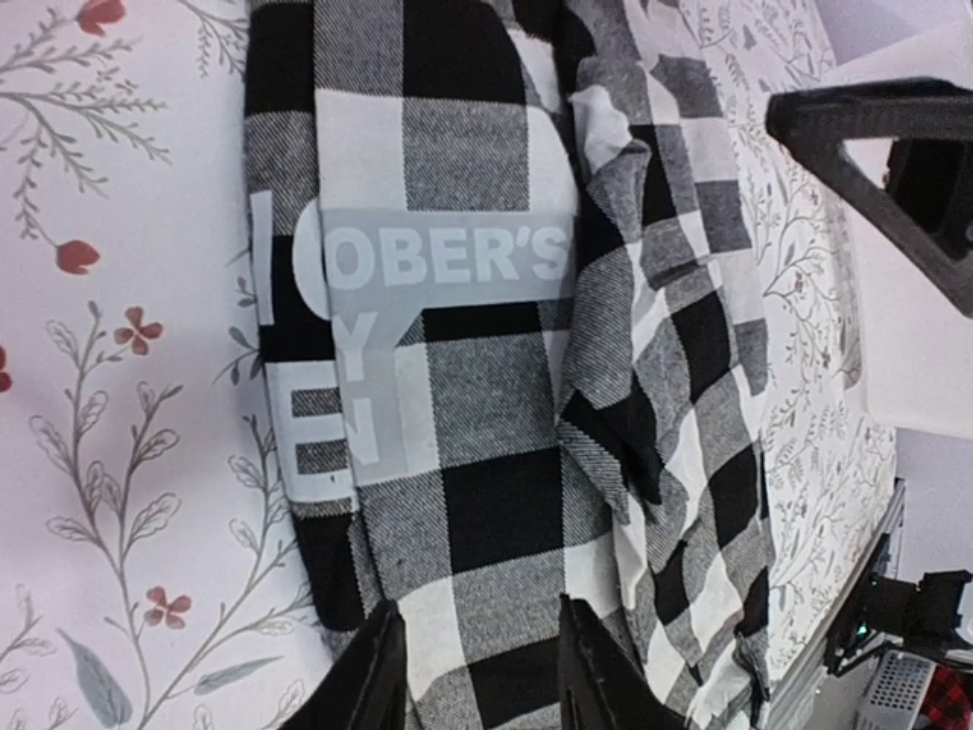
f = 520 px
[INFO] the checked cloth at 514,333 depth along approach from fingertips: 7.7 cm
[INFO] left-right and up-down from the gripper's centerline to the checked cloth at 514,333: right 0.9 cm, up 2.8 cm
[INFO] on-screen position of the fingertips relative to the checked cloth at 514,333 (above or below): below
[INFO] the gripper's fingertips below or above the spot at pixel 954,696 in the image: above
